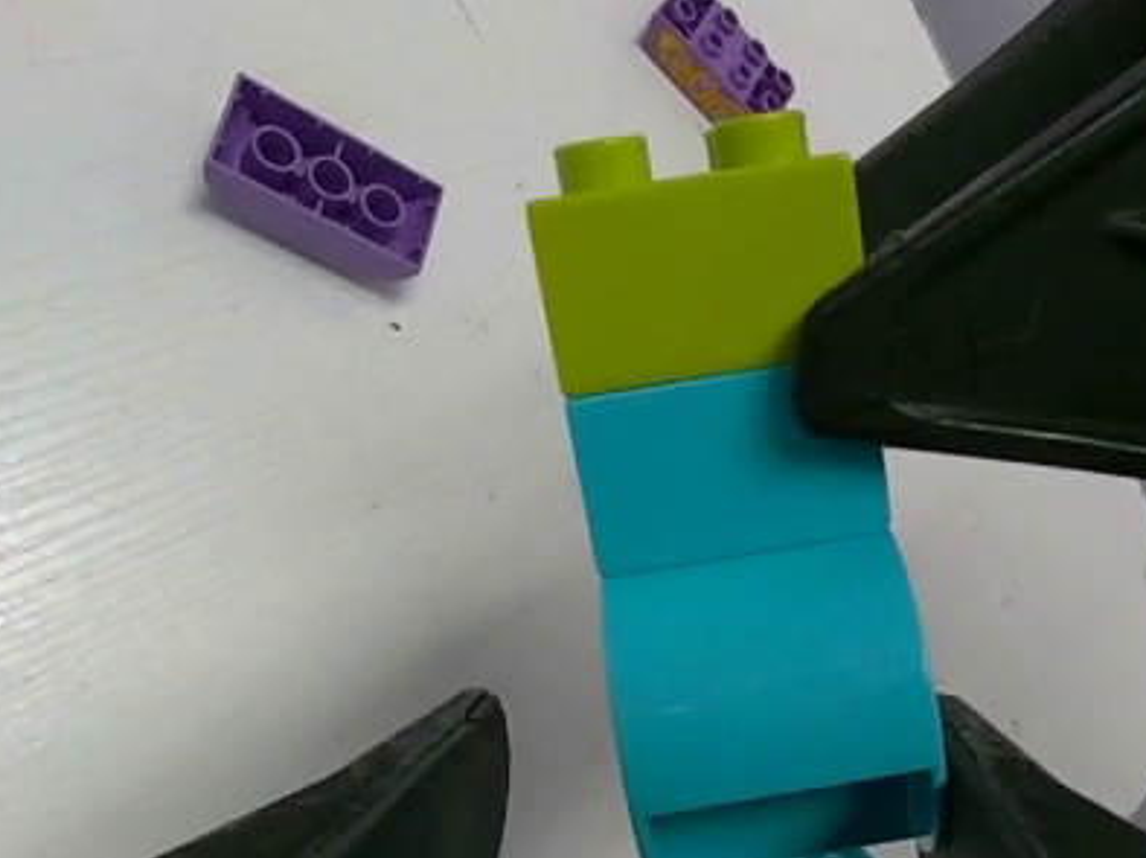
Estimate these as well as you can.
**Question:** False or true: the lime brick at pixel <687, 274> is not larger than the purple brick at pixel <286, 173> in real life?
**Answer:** True

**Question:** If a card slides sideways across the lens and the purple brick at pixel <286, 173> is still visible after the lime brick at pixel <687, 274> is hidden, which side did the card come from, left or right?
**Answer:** Right

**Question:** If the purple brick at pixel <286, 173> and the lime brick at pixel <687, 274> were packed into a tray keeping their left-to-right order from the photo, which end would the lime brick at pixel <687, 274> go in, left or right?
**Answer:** Right

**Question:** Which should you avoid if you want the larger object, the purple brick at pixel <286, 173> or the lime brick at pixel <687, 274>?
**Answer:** The lime brick

